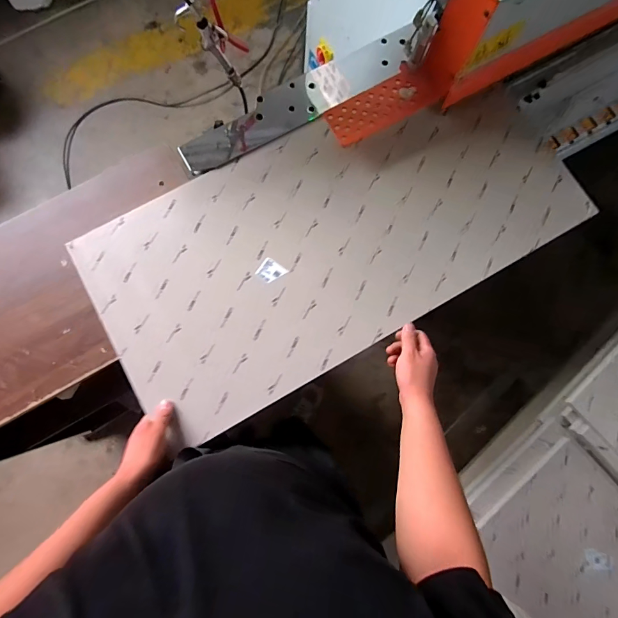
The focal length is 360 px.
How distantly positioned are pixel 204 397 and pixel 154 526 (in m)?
0.340

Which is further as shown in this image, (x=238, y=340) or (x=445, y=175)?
(x=445, y=175)

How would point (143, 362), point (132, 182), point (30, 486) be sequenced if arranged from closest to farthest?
point (143, 362)
point (132, 182)
point (30, 486)

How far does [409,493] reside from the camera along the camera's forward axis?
0.495 m

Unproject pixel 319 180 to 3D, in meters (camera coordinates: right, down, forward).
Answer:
(0.021, -0.255, 0.705)

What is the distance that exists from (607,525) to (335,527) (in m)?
0.894

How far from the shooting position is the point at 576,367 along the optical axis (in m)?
0.972

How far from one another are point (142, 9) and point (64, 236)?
1782 millimetres

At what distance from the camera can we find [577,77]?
3.360ft

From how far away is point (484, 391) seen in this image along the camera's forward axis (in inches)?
57.18

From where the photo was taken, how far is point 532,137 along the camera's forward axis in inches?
29.77

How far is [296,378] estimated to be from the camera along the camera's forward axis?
644 millimetres

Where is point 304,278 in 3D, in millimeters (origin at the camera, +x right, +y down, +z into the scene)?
(-9, -57, 672)

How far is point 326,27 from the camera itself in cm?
124.9

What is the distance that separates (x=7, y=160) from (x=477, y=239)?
2048 millimetres

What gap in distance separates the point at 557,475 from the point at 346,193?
0.805m

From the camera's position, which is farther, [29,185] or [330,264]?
[29,185]

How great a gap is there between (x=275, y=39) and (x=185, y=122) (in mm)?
614

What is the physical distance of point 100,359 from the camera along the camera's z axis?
0.658 metres

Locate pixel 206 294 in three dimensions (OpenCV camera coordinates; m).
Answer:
(-0.193, -0.027, 0.662)

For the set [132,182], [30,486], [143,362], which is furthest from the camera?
[30,486]

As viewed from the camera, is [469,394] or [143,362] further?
[469,394]

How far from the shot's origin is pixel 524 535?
0.822 m
